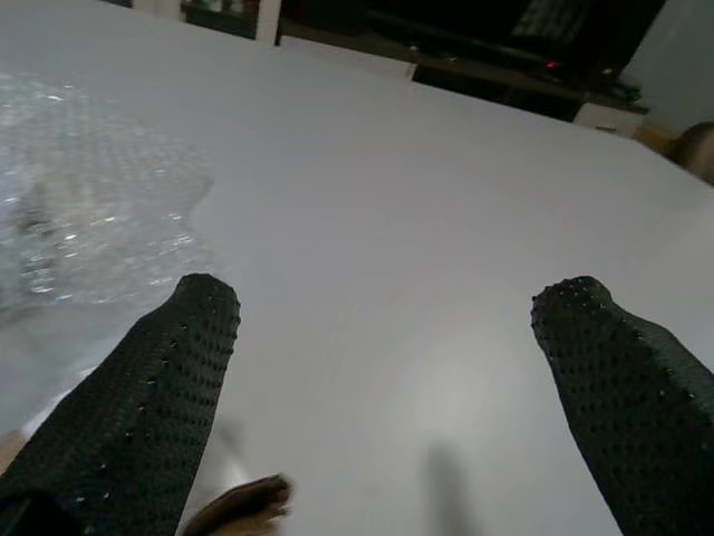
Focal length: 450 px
Depth estimate for the surface at [115, 171], please. Answer in cm.
It's 22.2 centimeters away.

How far off is the surface at [199, 453] from the surface at [562, 373] in cm?
I'd say 7.1 centimeters.

How far off is the surface at [363, 374] from whoever took this picture in cm?
Looks like 18.6 centimeters.

